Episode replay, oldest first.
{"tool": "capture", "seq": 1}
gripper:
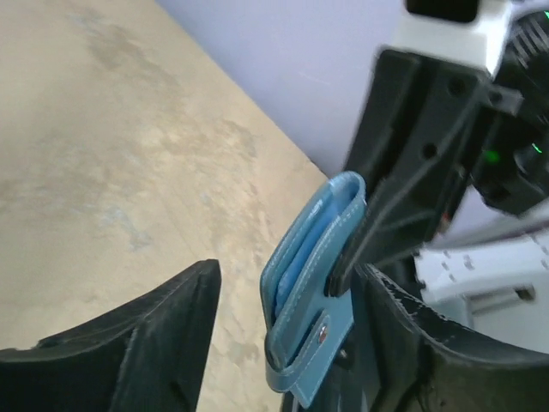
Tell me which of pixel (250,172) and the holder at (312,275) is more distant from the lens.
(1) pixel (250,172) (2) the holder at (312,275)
1
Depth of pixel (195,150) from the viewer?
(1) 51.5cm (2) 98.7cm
1
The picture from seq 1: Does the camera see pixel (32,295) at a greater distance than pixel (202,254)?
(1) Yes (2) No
2
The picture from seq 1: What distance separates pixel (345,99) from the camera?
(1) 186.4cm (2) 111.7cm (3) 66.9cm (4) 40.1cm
3
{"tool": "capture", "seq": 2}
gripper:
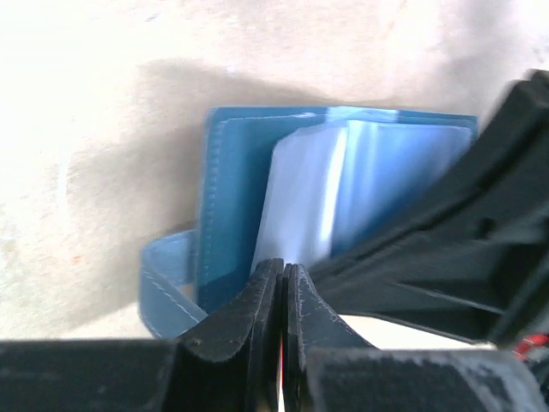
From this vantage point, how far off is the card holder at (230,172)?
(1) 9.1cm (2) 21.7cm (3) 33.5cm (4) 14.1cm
4
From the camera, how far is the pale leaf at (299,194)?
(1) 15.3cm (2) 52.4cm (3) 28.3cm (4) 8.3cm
1
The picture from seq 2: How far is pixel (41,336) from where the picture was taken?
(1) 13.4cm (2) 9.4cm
1
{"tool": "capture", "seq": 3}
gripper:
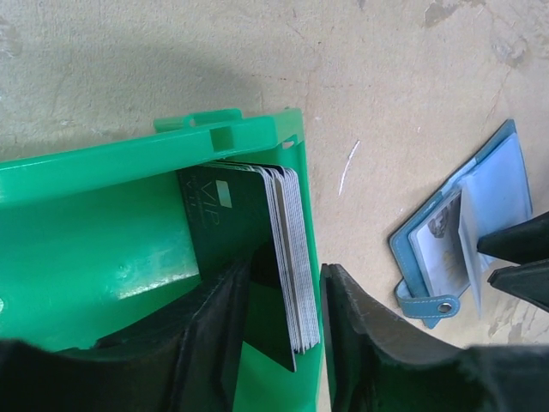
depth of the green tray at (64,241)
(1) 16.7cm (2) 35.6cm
1
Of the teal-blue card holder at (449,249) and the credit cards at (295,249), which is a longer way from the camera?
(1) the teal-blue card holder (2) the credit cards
1
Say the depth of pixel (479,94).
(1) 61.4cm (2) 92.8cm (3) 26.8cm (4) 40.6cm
3
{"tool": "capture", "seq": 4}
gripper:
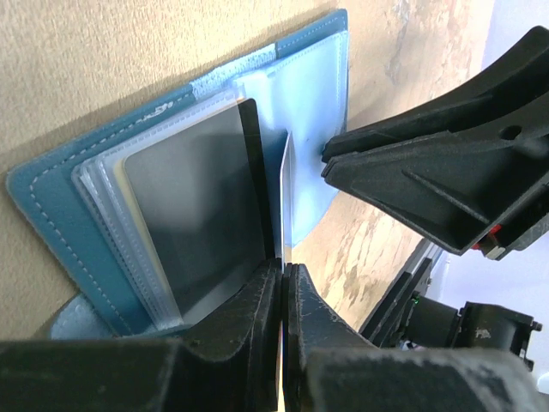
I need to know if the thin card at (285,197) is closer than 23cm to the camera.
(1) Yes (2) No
1
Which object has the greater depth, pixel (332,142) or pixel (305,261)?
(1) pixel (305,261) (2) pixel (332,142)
1
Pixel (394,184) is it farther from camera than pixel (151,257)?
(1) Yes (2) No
1
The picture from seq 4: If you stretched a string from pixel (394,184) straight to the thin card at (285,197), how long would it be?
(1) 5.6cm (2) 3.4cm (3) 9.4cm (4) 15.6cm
1
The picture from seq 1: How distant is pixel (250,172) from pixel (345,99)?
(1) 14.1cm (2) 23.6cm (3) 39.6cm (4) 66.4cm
2
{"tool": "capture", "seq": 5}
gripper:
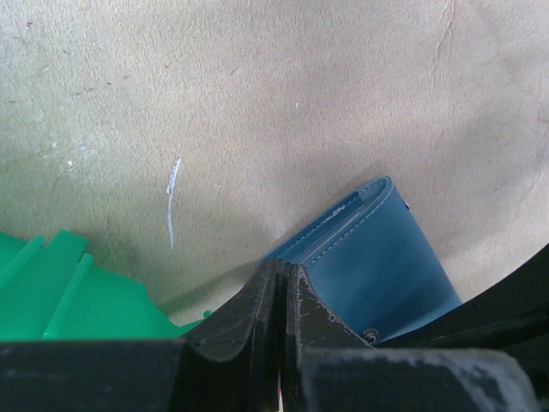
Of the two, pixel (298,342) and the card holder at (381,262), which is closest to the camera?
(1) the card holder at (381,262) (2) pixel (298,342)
2
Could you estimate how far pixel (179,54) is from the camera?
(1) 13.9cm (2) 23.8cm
1
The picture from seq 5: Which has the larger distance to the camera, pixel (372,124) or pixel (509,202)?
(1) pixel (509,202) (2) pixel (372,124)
1
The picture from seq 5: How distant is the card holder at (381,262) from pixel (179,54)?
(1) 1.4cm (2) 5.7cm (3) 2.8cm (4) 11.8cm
4
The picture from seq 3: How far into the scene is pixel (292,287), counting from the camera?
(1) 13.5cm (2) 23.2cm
1
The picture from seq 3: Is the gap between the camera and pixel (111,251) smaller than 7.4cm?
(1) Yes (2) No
2
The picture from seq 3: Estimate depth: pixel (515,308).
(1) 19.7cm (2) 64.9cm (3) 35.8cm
3
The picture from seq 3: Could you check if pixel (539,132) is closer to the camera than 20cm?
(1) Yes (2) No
2
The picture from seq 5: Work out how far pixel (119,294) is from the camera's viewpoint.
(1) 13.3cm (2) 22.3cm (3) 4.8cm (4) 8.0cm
1
